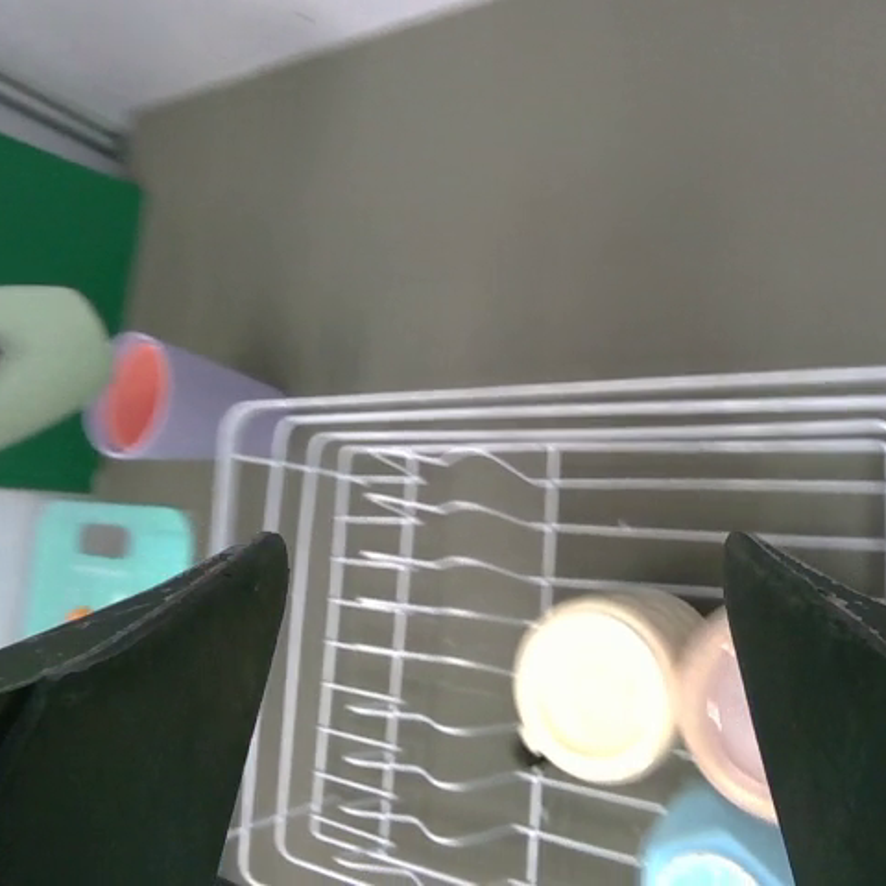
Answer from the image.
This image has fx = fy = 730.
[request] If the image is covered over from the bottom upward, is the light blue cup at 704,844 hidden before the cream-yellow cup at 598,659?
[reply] yes
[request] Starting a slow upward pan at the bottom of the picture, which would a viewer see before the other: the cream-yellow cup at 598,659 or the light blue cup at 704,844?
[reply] the light blue cup
